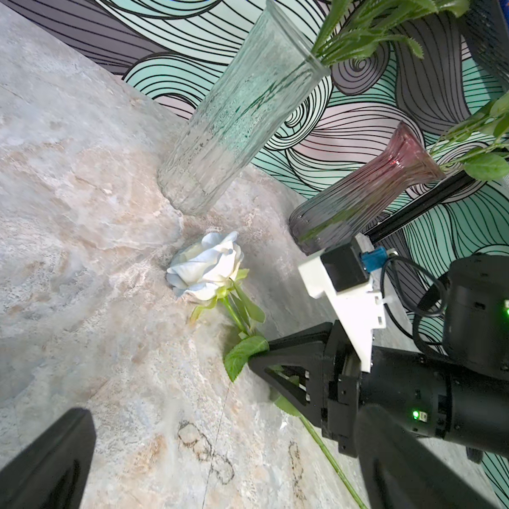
The gripper needs to line up with the purple vase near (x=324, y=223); what side-to-side move does that take? Tell me briefly. -> For the purple vase: 16.7 cm to the right.
Quick one: lateral offset from the jaws to the white rose near (x=205, y=266)? Tell me briefly. -> 1.8 cm to the left, more or less.
What's the forward offset of the white rose near (x=205, y=266) from the fingertips along the tool axis? Tell me briefly. -> Looks like 17.5 cm.
how far till the fingertips are even with the purple vase
Tell me briefly. -> Estimated 38.7 cm.
